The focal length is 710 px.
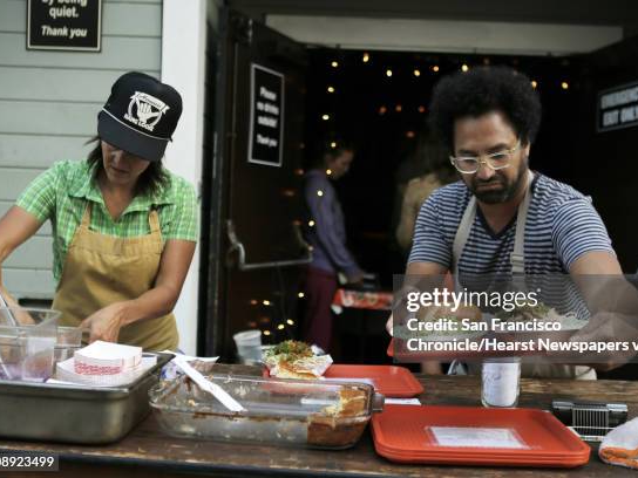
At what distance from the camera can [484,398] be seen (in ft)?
6.52

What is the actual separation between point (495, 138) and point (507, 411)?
0.88 meters

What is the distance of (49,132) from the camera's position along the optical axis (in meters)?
4.04

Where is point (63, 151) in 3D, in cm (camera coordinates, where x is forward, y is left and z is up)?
(404, 144, 49)

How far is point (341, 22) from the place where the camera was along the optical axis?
17.1 ft

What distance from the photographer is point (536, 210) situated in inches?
91.8

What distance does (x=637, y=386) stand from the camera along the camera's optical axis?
232cm

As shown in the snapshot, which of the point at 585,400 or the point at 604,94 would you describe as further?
the point at 604,94

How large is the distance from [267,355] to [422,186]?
3.53 metres

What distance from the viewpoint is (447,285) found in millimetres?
2426

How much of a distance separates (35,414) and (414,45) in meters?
4.23

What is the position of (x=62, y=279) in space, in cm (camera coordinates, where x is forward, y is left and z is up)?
(269, 96, -15)

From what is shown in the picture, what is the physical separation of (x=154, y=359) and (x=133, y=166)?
0.82m

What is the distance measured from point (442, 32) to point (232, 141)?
187cm

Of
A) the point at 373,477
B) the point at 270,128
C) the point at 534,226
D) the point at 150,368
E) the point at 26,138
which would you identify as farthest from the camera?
the point at 270,128

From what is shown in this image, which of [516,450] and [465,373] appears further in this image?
[465,373]

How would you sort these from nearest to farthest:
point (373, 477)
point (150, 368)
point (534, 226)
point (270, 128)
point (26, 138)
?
point (373, 477), point (150, 368), point (534, 226), point (26, 138), point (270, 128)

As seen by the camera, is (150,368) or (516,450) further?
(150,368)

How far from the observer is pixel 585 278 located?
6.83 ft

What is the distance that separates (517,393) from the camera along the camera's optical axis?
1969mm

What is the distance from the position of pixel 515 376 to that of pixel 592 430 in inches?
10.2

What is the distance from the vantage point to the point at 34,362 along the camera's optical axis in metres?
1.68

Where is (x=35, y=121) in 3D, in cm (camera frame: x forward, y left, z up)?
(404, 159, 66)
